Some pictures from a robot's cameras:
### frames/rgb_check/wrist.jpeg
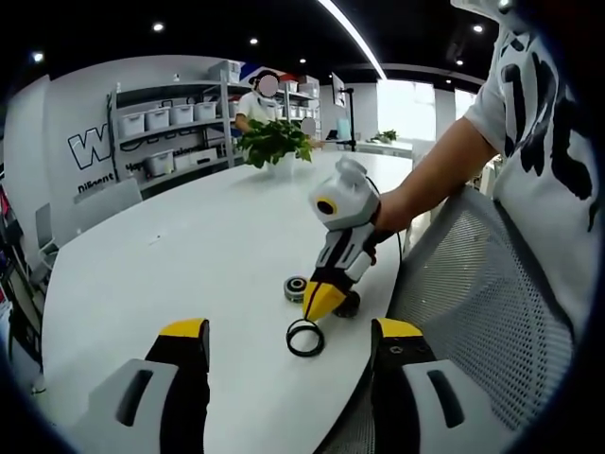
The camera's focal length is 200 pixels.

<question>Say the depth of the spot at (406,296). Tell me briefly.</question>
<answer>I'd estimate 29.2 centimetres.</answer>
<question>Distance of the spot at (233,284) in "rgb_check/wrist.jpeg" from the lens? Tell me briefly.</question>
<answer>I'd say 32.6 centimetres.</answer>
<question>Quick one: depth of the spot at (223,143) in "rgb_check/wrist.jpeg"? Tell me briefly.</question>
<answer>It's roughly 280.6 centimetres from the lens.</answer>
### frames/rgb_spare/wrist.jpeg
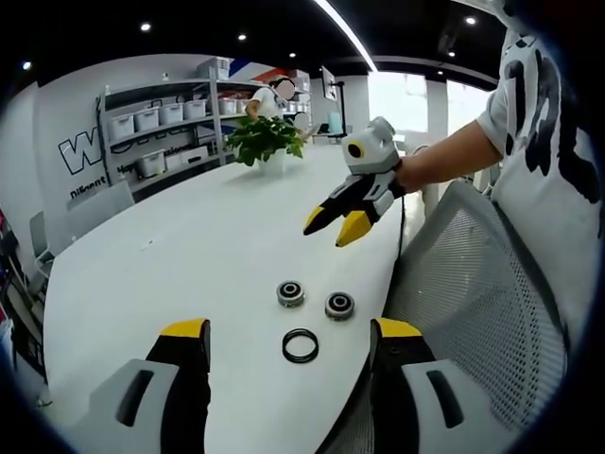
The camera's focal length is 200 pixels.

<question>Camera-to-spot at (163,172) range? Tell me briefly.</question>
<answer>Maybe 194.7 centimetres.</answer>
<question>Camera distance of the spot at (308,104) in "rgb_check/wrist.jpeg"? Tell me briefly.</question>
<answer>I'd say 414.1 centimetres.</answer>
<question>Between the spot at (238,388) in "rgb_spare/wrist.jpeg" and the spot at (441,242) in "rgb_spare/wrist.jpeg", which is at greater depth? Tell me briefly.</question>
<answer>The spot at (441,242) in "rgb_spare/wrist.jpeg" is the more distant one.</answer>
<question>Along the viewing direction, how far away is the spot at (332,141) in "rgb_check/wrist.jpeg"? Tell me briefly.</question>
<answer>It's 203.2 centimetres away.</answer>
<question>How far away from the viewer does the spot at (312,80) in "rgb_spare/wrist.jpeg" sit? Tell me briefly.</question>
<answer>Looks like 443.6 centimetres.</answer>
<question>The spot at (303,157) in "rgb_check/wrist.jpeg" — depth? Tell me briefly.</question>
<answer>It's about 85.9 centimetres away.</answer>
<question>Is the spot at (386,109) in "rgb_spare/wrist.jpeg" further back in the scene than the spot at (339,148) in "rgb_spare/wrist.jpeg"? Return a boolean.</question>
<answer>True</answer>
